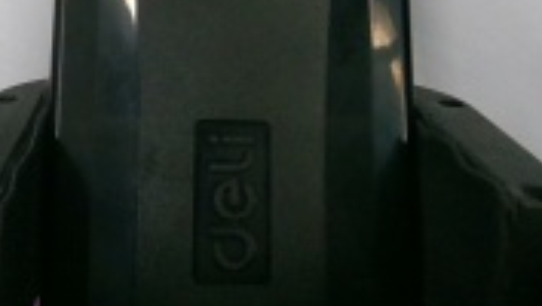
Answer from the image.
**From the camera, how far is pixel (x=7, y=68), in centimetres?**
Close to 11.0 cm.

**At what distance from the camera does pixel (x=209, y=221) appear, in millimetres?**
About 75 mm from the camera.

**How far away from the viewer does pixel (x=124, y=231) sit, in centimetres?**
The depth is 7.3 cm.

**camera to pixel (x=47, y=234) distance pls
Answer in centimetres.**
I'd estimate 7.3 cm.

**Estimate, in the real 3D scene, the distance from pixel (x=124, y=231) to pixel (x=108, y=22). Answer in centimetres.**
Approximately 2.4 cm.

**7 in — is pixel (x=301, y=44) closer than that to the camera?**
yes

